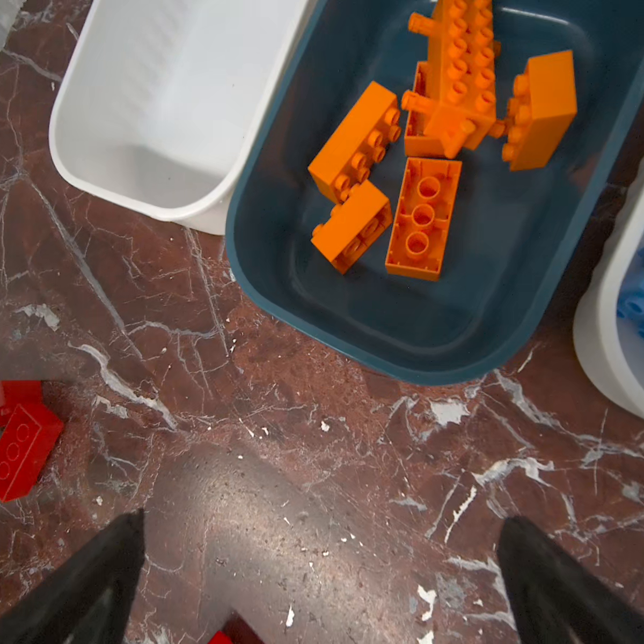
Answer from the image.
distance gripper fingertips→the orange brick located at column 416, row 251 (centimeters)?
16.8 cm
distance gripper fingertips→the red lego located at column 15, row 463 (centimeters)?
30.1 cm
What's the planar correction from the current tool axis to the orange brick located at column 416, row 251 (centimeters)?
6.4 cm to the right / 2.5 cm up
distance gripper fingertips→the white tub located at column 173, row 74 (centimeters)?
35.0 cm
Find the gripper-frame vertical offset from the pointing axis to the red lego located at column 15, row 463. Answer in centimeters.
12.9 cm down
